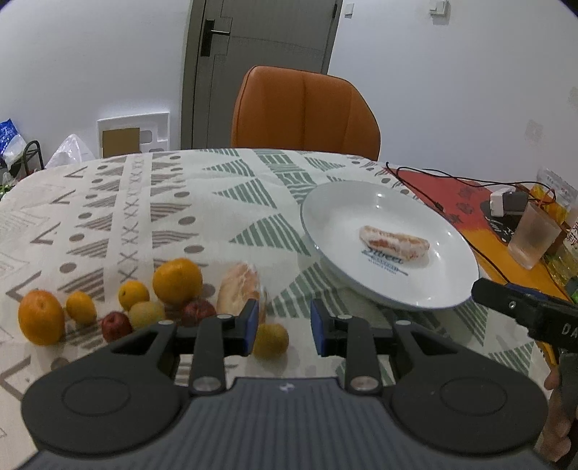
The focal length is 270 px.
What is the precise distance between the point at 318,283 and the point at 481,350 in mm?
181

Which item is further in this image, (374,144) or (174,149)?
(174,149)

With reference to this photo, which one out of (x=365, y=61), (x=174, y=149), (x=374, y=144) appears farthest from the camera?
(x=174, y=149)

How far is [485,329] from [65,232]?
462 millimetres

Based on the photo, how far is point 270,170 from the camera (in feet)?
1.30

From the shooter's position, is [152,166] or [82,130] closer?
[152,166]

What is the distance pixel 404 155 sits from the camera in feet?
3.44

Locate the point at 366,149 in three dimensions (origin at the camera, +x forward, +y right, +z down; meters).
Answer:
(0.772, 0.247, -0.283)

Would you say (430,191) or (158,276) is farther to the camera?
(430,191)

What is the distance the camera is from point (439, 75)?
0.76 metres

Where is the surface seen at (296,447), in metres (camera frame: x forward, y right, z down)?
(0.040, 0.002, 0.039)

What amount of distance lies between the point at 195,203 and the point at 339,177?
0.777ft

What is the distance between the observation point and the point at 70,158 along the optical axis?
106.0cm

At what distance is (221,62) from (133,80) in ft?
1.73

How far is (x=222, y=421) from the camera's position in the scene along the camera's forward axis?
0.151 ft

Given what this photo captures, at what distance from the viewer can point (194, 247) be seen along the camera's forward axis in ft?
0.79

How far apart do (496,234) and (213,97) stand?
5.018 feet

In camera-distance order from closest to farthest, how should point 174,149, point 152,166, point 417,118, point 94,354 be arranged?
1. point 94,354
2. point 152,166
3. point 417,118
4. point 174,149

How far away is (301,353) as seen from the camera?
0.18 meters

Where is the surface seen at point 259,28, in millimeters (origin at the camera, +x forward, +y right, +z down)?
(1184, -153, -1228)

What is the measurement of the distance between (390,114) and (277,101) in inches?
27.37

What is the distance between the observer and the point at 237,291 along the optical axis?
0.20 metres

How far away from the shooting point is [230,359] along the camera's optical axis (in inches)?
6.56
